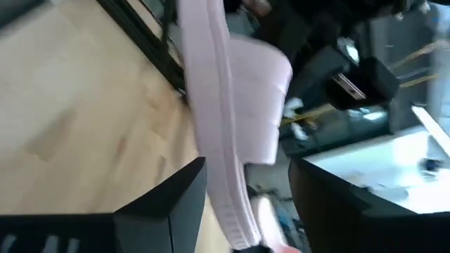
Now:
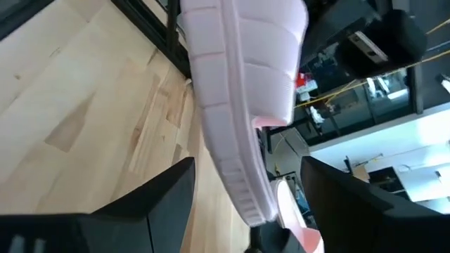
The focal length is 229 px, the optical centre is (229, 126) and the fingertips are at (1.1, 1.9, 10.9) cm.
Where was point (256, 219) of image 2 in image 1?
[242, 245]
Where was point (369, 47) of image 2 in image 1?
[350, 86]
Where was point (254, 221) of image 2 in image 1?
[240, 247]
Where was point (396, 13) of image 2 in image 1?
[370, 61]
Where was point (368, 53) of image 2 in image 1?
[349, 90]
